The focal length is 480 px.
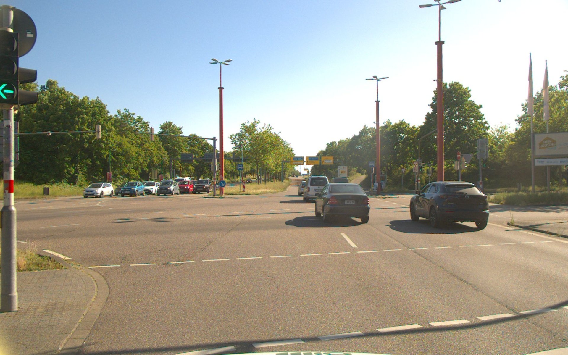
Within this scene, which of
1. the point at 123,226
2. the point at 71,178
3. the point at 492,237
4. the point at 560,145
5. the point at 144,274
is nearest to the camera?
the point at 144,274

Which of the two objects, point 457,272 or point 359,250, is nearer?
point 457,272

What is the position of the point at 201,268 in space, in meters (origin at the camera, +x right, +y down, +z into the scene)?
(-1.57, 1.60, 8.55)

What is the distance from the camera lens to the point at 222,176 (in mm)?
47055

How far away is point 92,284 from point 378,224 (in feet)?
37.5

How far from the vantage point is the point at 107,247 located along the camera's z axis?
435 inches

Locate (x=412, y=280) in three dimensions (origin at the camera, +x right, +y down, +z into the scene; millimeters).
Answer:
(1993, 1619, 7700)

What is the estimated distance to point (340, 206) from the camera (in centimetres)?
1656

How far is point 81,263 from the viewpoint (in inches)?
364

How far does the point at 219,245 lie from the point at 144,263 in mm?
2448

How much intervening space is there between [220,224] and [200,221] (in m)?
1.36

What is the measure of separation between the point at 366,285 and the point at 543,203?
26.8 metres

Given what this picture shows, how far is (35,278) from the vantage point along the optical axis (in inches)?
303

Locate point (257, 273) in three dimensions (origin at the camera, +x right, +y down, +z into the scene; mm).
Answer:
(-530, 1611, 8193)

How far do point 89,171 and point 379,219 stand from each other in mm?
61904

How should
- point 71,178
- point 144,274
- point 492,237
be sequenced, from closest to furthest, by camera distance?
point 144,274, point 492,237, point 71,178

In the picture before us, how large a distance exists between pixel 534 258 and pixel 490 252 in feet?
3.09

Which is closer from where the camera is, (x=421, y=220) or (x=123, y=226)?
(x=123, y=226)

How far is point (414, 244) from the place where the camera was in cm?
1193

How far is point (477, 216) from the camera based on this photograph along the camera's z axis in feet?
50.0

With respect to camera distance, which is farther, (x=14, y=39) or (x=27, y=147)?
(x=27, y=147)

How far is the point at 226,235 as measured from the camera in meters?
13.4

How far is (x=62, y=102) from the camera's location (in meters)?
63.1
